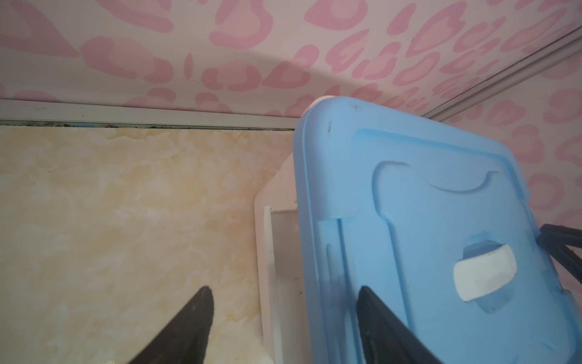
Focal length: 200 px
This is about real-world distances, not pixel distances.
the point at (257, 314) / the point at (488, 102) distance ... 640 millimetres.
the point at (105, 24) / the point at (82, 197) distance ... 149 millimetres.
the point at (404, 194) / the point at (245, 125) distance ... 254 millimetres.
camera depth of the point at (404, 194) ... 135 millimetres.
the point at (379, 24) z distance from camera ... 241 millimetres.
the point at (245, 125) z-depth ... 325 millimetres.
farther target (the point at (488, 102), the point at (257, 314)) ... The point at (488, 102).
